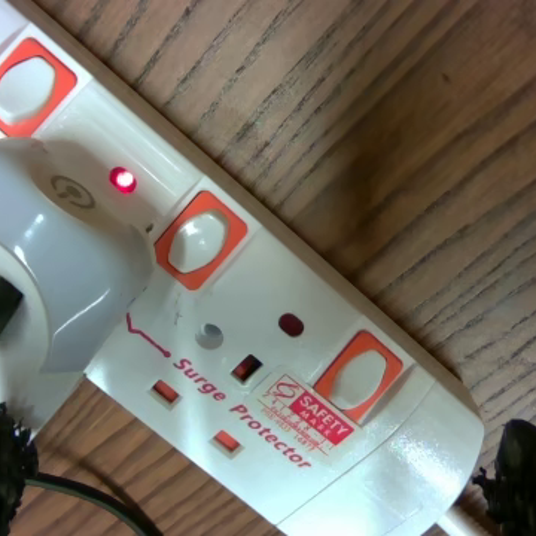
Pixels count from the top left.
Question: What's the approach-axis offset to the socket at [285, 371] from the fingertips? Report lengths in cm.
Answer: around 3.0 cm

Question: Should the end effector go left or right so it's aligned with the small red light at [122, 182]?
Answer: left

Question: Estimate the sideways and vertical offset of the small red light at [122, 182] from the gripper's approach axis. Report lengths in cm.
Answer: left by 3.4 cm, then up by 4.1 cm

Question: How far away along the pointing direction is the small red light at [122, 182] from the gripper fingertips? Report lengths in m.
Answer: around 0.041 m

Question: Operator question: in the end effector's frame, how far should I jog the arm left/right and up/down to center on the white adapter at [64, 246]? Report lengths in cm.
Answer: left by 3.6 cm, then up by 3.8 cm

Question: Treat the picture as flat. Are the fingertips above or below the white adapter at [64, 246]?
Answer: below

